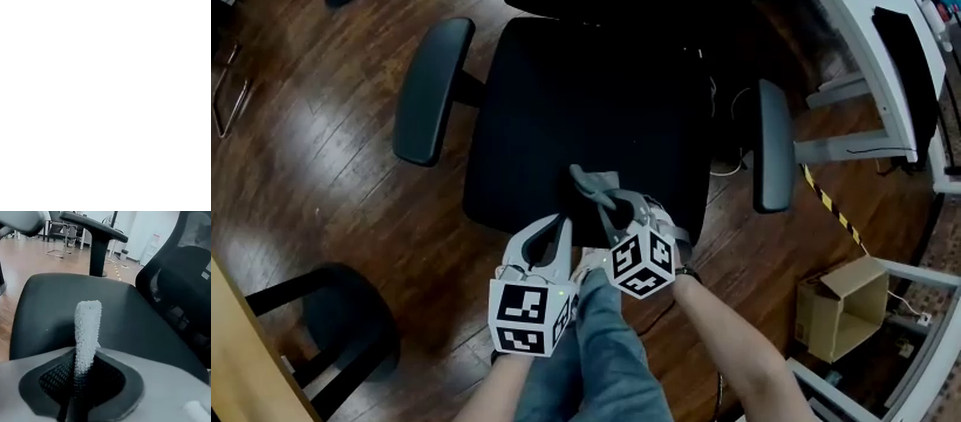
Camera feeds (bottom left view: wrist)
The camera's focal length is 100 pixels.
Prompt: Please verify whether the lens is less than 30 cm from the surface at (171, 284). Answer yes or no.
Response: No.

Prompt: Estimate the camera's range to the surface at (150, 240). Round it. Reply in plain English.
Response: That's 259 cm.

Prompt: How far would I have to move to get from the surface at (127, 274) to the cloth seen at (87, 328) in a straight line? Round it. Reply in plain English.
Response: Close to 208 cm.

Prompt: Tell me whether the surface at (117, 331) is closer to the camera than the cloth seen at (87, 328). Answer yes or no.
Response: No.

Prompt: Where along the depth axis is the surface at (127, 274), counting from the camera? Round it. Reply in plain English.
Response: About 193 cm from the camera.

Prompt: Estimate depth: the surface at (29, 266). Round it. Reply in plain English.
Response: The camera is 108 cm from the surface at (29, 266).

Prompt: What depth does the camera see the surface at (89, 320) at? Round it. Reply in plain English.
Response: I'd say 9 cm.

